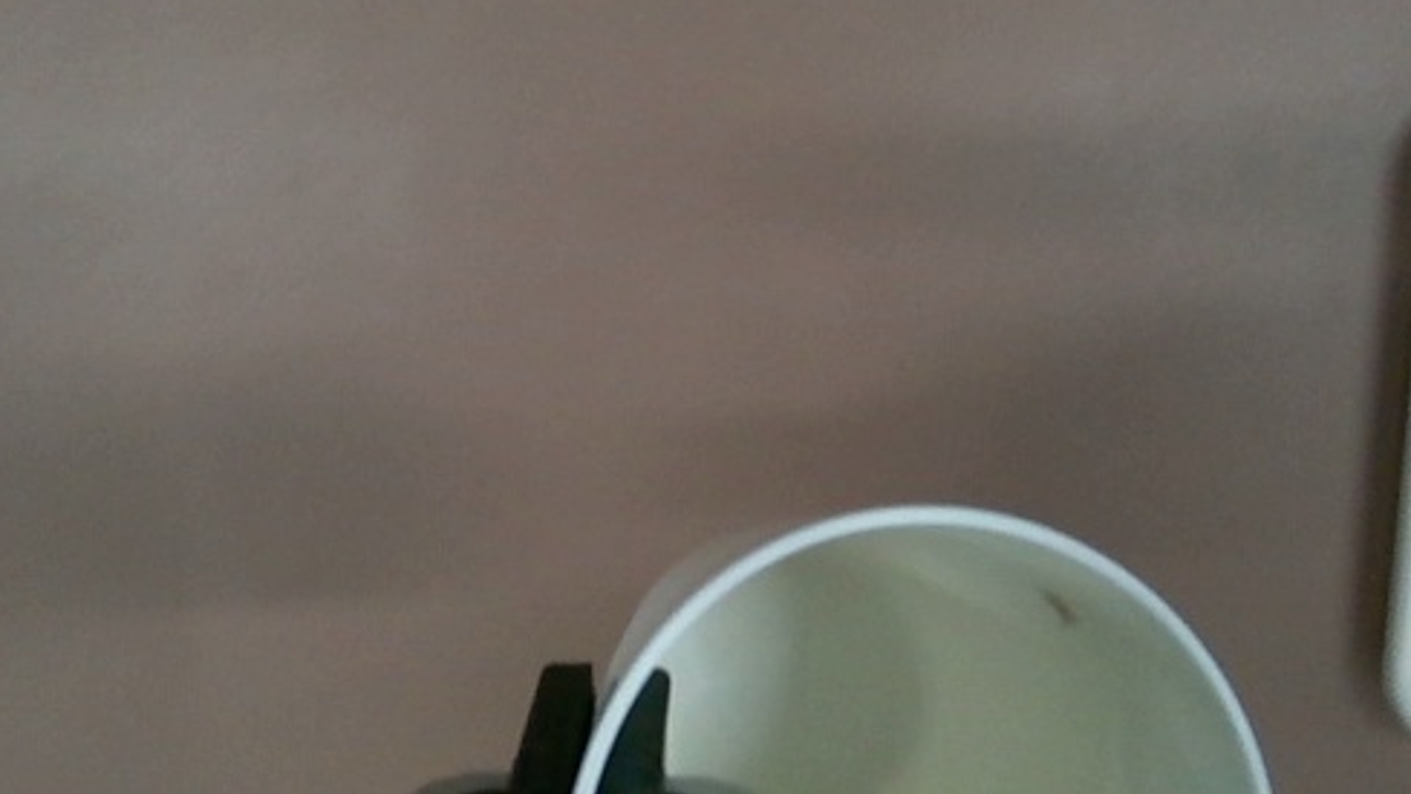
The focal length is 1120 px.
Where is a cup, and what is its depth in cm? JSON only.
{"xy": [953, 674], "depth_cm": 19.1}
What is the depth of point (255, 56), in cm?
32.7
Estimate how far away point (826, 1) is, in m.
0.332
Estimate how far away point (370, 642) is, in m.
0.356
